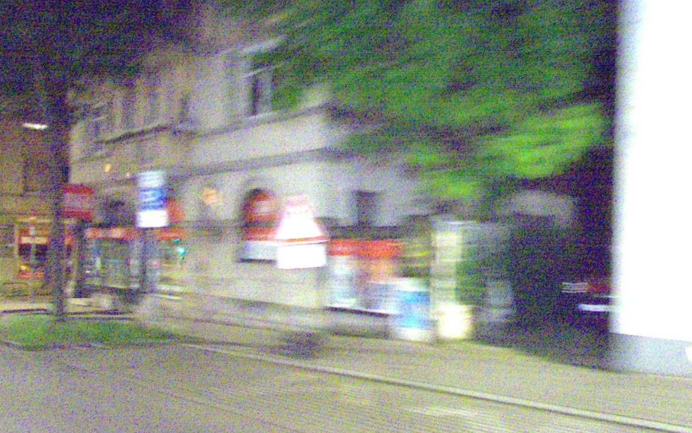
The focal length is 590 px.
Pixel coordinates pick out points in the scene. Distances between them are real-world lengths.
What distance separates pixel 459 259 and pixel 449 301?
70 centimetres

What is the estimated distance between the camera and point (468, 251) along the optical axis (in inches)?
390

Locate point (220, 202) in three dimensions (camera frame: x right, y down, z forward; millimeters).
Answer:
(-2940, -312, 14212)

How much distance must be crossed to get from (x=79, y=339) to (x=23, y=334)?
1351mm

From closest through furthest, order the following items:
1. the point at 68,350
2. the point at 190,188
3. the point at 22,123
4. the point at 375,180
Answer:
the point at 68,350
the point at 375,180
the point at 190,188
the point at 22,123

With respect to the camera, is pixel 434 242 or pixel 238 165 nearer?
pixel 434 242

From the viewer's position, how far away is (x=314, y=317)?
11.5 m

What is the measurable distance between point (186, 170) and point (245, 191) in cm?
238

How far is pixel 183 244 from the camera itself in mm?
16361

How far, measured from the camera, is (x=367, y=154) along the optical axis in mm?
12554

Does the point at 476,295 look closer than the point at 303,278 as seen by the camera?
Yes

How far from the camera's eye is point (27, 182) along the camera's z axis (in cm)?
3098

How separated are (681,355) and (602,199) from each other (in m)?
11.5

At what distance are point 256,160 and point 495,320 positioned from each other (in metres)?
6.09

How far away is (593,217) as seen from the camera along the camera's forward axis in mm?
17241

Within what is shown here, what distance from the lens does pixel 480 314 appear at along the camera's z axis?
404 inches

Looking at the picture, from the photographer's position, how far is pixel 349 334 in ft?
36.2

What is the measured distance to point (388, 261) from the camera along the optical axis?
35.8 feet

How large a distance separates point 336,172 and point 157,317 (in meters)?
7.25

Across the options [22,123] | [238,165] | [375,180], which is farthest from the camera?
[22,123]

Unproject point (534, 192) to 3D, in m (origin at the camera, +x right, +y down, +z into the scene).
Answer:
(4.81, -0.58, 14.75)

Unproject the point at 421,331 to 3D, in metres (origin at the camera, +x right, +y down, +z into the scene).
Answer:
(1.28, 1.88, 9.77)

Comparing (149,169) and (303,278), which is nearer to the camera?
(303,278)
